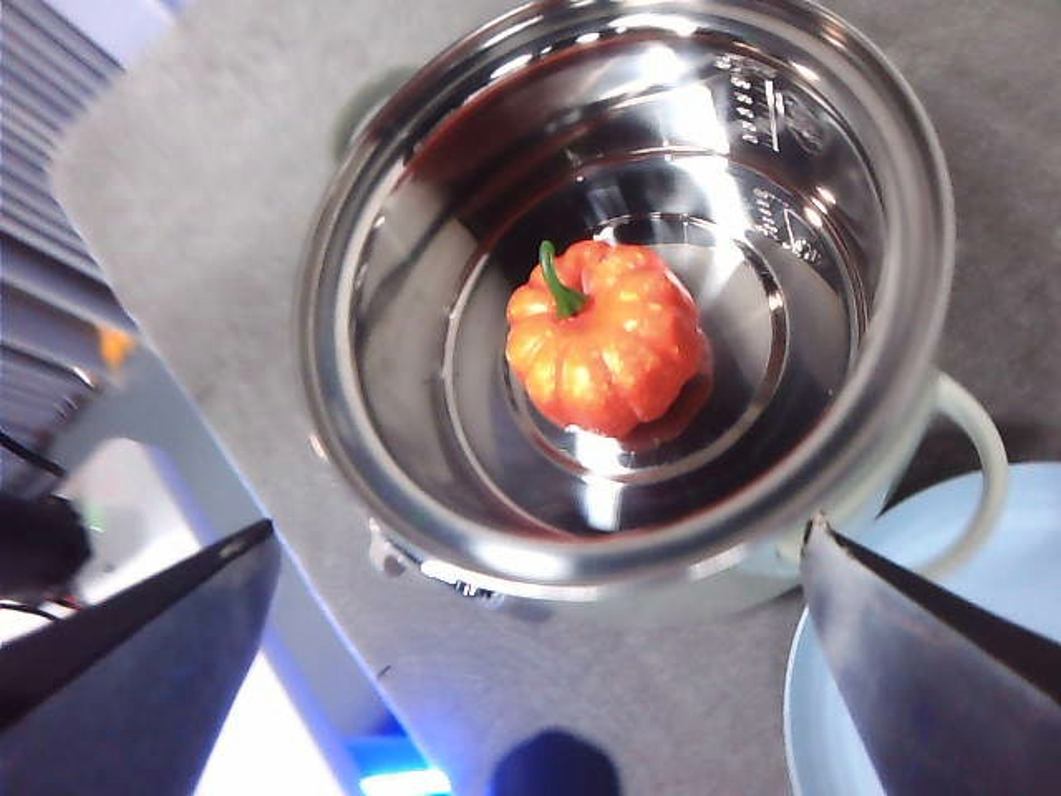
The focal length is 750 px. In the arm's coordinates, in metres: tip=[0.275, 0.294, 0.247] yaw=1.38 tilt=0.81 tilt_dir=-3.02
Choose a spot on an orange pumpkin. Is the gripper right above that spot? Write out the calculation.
Orange pumpkin: at (602, 337)
Where the gripper would land: (692, 640)
Offset right in the picture ≈ -0.014 m
Offset up in the picture ≈ 0.100 m
Picture right, in the arm's axes = (cos(yaw), sin(yaw)) = (cos(1.38), sin(1.38)) = (0.190, 0.982)
Picture up, in the arm's axes = (-sin(yaw), cos(yaw)) = (-0.982, 0.190)
Move = offset right × picture right + offset up × picture up = -0.014 × (0.190, 0.982) + 0.100 × (-0.982, 0.190) = (-0.101, 0.005) m
New position = tip + move = (0.275, 0.294) + (-0.101, 0.005) = (0.174, 0.299) m
Distance to move = √((-0.101)² + 0.005²) = 0.101 m
Lined up (within 0.02 m)? 0.101 ≥ 0.02, so no
